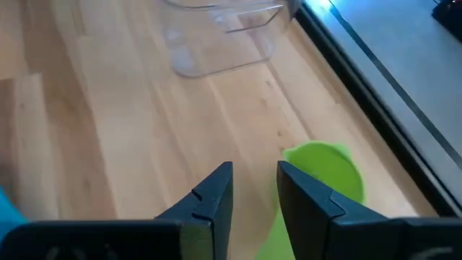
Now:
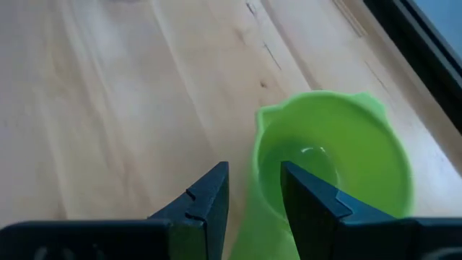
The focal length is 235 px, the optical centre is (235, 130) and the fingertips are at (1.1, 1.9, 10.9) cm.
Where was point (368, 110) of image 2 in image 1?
[343, 153]
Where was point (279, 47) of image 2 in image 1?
[288, 109]
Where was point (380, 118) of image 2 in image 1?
[350, 159]
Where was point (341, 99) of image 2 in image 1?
[328, 148]
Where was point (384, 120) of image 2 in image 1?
[352, 161]
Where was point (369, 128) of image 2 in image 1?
[346, 167]
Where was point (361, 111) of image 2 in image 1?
[339, 155]
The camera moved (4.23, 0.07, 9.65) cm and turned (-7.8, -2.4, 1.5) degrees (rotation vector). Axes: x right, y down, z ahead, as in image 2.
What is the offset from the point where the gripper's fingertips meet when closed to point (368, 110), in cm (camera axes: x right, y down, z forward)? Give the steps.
Same point in image 1: (343, 153)
Lens distortion: small
Without the rotation = (343, 153) rotated by (7.8, 2.4, -1.5) degrees = (355, 118)
Shift in x = 355 - 368 = -13 px
Pixels from centre = 355 - 235 = 120 px
Depth = (focal length * move right - pixels from centre * move ahead) / shift = (235 * 4.23 - 120 * 9.65) / (-13) = (994.05 - 1158) / (-13) = -163.95 / (-13) = 12.6 cm
Right of the camera = (x - centre x) * depth / focal length = (368 - 235) * 12.6 / 235 = 7.1 cm
Down from the camera = (y - centre y) * depth / focal length = (110 - 130) * 12.6 / 235 = -1.1 cm
Offset = (right, down, depth) - fingertips = (7.1, -1.1, 12.6) - (1.1, 1.9, 10.9) = (6.0, -3.0, 1.7) cm
Between the fingers? no
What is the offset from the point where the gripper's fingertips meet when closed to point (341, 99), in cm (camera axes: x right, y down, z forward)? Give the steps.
Same point in image 1: (328, 148)
Lens distortion: small
Without the rotation = (328, 148) rotated by (7.8, 2.4, -1.5) degrees = (340, 113)
Shift in y = 113 - 99 = 14 px
Pixels from centre = 113 - 130 = -17 px
Depth = (focal length * move down - pixels from centre * move ahead) / shift = (235 * 0.07 - (-17) * 9.65) / 14 = (16.45 - (-164.05)) / 14 = 180.5 / 14 = 12.9 cm
Right of the camera = (x - centre x) * depth / focal length = (341 - 235) * 12.9 / 235 = 5.8 cm
Down from the camera = (y - centre y) * depth / focal length = (99 - 130) * 12.9 / 235 = -1.7 cm
Offset = (right, down, depth) - fingertips = (5.8, -1.7, 12.9) - (1.1, 1.9, 10.9) = (4.7, -3.6, 2.0) cm
Between the fingers? no
